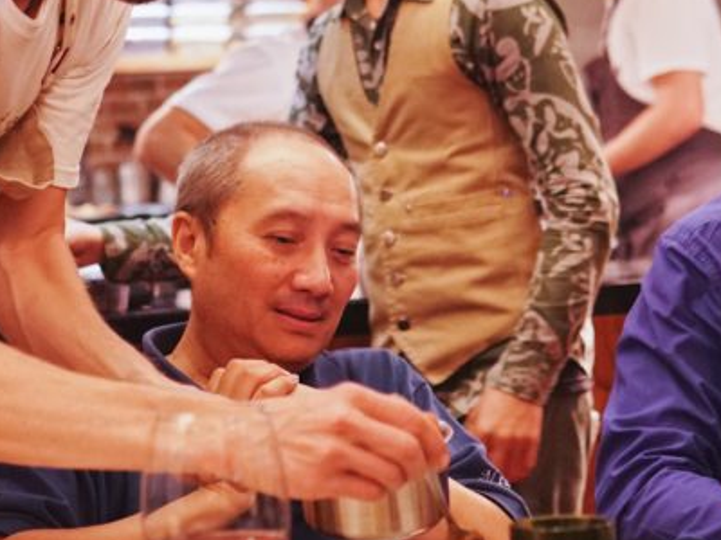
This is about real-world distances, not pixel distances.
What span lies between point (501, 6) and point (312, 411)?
1455 mm

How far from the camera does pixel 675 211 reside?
4.81 m

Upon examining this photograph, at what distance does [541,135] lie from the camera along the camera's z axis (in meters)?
2.77

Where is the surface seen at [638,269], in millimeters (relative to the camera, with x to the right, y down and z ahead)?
(574, -2, 3996)

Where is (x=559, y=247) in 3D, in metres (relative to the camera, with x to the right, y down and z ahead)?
(0.28, -0.03, 2.74)

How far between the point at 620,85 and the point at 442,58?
92.3 inches

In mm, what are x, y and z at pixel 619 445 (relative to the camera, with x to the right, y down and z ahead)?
(285, 193, 2144)

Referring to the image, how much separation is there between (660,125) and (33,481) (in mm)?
3093

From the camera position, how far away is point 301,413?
1410 millimetres

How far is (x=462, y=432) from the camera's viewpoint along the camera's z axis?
2063 millimetres

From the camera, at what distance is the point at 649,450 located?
210 cm

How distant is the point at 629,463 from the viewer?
211 cm

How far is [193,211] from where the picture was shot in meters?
2.20

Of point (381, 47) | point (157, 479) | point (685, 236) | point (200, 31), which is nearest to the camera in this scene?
point (157, 479)

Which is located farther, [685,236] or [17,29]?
[685,236]

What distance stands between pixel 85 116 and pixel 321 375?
388mm

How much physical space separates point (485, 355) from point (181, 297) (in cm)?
74

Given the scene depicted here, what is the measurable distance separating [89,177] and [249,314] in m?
5.26

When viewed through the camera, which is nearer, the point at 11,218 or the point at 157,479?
the point at 157,479

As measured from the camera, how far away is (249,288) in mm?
2126

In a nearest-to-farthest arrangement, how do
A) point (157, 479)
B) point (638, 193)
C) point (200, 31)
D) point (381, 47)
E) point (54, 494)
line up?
point (157, 479), point (54, 494), point (381, 47), point (638, 193), point (200, 31)

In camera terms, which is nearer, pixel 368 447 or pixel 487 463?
pixel 368 447

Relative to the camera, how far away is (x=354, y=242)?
220 centimetres
